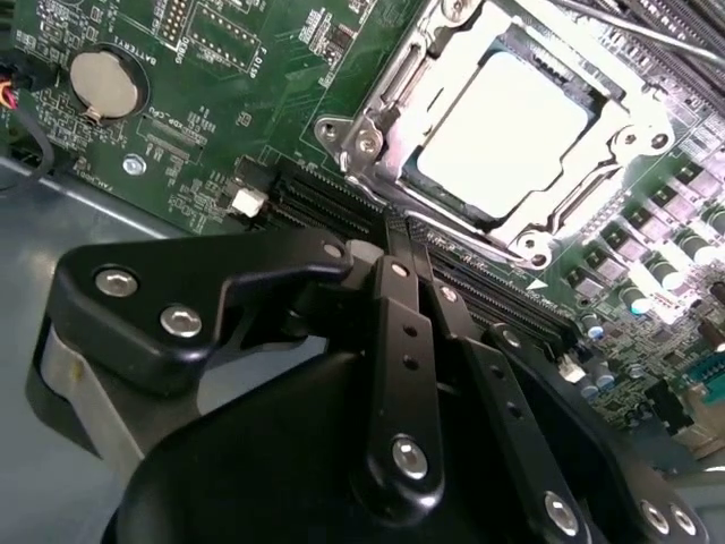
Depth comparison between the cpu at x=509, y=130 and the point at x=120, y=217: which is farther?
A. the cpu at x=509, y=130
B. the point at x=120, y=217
B
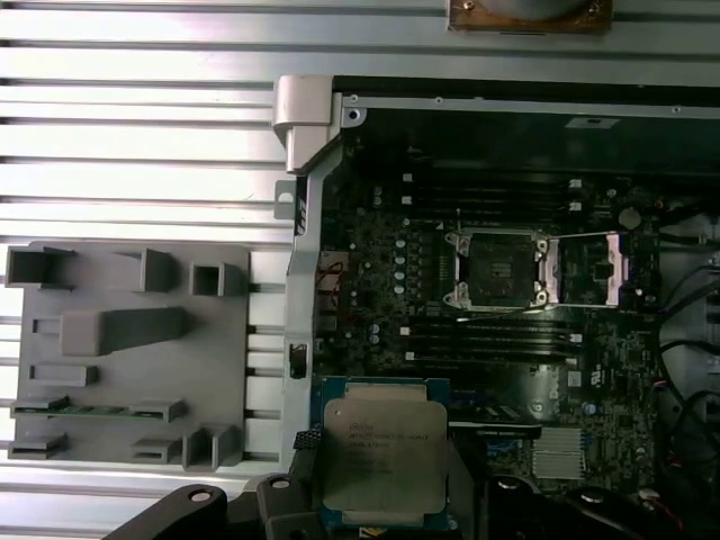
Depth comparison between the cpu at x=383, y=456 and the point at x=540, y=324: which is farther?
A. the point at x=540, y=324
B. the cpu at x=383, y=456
A
